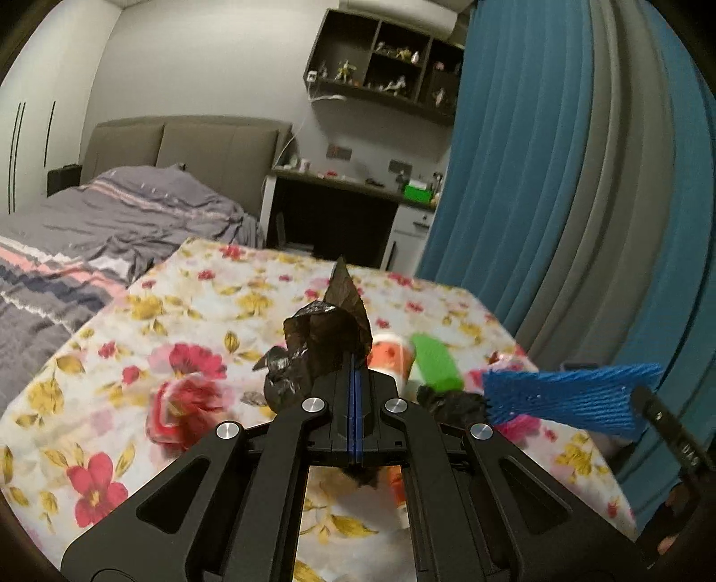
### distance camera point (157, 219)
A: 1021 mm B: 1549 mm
A: 1021 mm

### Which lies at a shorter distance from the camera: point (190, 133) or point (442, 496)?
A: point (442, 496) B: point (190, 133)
A: point (442, 496)

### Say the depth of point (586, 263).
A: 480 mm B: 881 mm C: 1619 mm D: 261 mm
A: 480 mm

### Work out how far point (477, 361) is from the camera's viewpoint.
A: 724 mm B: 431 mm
B: 431 mm

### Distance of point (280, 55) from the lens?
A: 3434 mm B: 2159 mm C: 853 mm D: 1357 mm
D: 1357 mm

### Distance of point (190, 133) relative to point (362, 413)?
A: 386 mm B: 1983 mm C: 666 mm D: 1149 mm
B: 1983 mm

